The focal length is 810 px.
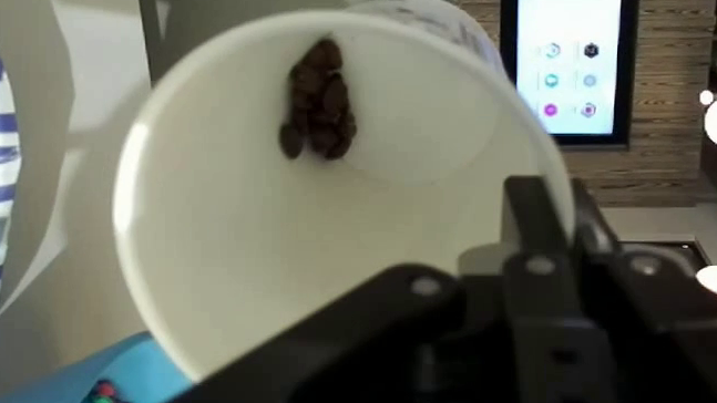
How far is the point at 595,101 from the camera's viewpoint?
3.945m

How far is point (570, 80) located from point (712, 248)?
3.455 feet

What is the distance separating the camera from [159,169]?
167mm

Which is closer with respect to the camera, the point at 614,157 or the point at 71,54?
the point at 71,54

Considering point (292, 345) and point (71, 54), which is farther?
point (71, 54)

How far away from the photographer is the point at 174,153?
17.1 centimetres

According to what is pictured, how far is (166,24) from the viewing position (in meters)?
0.596

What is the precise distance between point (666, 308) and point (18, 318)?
0.243 meters

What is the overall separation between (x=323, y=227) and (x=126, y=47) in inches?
7.50

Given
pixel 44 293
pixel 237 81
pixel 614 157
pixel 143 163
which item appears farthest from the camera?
pixel 614 157

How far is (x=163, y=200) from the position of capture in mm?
171

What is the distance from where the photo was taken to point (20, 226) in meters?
0.291

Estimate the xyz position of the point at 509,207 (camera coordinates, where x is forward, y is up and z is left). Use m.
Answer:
(0.153, -0.001, -0.029)

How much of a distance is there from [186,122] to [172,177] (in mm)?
12

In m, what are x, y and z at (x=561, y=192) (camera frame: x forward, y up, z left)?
(0.149, 0.002, -0.038)

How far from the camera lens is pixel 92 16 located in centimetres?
33.5

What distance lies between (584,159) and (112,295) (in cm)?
394.8

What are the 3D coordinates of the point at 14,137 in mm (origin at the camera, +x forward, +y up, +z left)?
(216, 17, 90)

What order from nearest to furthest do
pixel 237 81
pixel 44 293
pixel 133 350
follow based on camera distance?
pixel 237 81 < pixel 133 350 < pixel 44 293

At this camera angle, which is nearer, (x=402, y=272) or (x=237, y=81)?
(x=402, y=272)

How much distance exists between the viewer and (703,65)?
3.844 meters

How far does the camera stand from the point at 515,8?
145.24 inches

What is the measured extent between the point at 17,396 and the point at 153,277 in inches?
2.76
